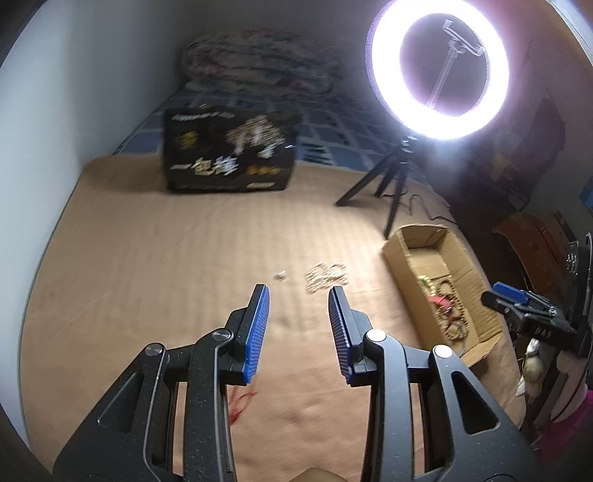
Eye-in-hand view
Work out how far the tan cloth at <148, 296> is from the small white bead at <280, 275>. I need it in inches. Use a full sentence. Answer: The tan cloth at <148, 296> and the small white bead at <280, 275> sit about 7.5 inches from each other.
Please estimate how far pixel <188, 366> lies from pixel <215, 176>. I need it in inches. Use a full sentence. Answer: From pixel <188, 366> to pixel <215, 176> it is 13.9 inches.
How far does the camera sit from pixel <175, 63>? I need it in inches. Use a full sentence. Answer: Relative to the camera, pixel <175, 63> sits at a depth of 26.2 inches.
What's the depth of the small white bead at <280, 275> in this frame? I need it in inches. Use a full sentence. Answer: Seen from the camera, the small white bead at <280, 275> lies at a depth of 12.7 inches.
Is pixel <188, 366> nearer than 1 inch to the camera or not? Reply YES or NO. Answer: NO.
